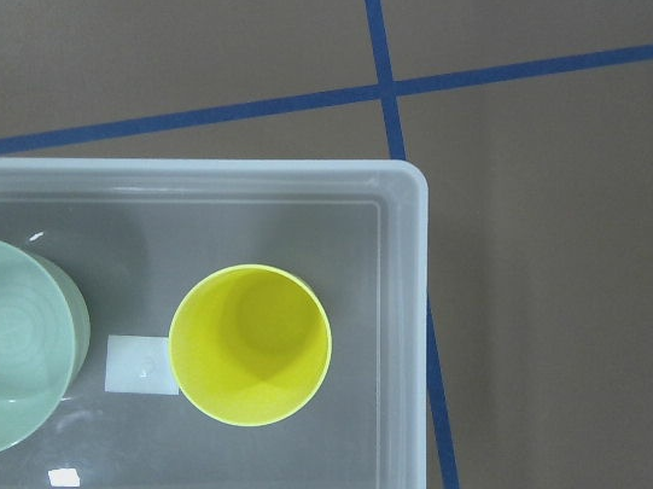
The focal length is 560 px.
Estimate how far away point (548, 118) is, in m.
0.361
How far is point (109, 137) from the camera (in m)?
0.351
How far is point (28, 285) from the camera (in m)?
0.342
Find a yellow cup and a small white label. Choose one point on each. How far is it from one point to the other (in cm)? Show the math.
Yellow cup: pixel (250, 341), depth ≈ 34.1 cm
Small white label: pixel (138, 368), depth ≈ 34.5 cm
Gap across the image ≈ 7.2 cm
Depth gap = 34.5 - 34.1 = 0.4 cm
Distance = sqrt(gap across the image^2 + depth gap^2) = sqrt(7.2^2 + 0.4^2) = 7.2 cm
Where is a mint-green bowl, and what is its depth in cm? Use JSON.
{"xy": [36, 307], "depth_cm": 34.2}
